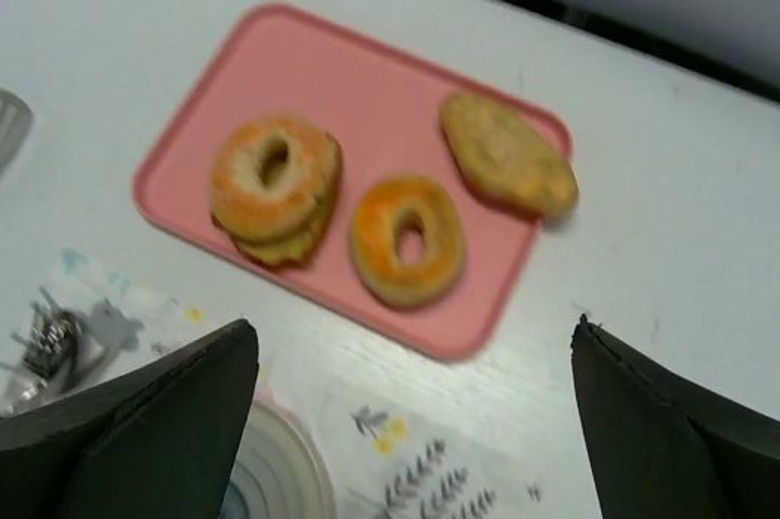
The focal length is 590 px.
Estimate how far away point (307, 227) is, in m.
0.43
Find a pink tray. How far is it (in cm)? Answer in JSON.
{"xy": [366, 75], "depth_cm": 49.6}
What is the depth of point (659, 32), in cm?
50.4
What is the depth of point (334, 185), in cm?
44.1
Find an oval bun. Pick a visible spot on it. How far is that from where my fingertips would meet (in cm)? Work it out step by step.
Where the fingertips would meet: pixel (414, 336), depth: about 14.9 cm
Oval bun: pixel (509, 152), depth: about 43.3 cm
Forward = object depth - fingertip depth = 43.3 - 14.9 = 28.4 cm
Right of the fingertips: about 5.8 cm
Down from the fingertips: about -10.4 cm
Straight-line distance = sqrt(forward^2 + right^2 + down^2) = sqrt(28.4^2 + 5.8^2 + (-10.4)^2) = 30.8 cm
